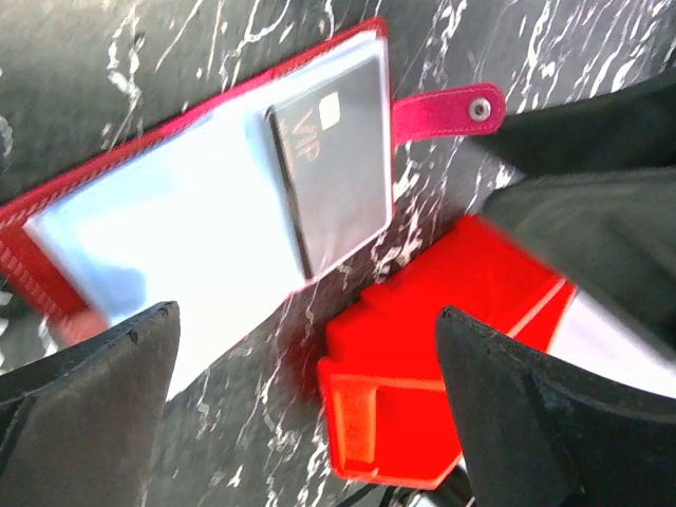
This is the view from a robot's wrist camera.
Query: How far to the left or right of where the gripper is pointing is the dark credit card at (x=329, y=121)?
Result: 0.8 centimetres to the right or so.
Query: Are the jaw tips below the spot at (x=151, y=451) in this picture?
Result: No.
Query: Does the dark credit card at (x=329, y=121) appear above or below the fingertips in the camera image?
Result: The dark credit card at (x=329, y=121) appears above the fingertips in the camera image.
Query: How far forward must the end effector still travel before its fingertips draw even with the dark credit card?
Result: 6.6 centimetres from the fingertips.
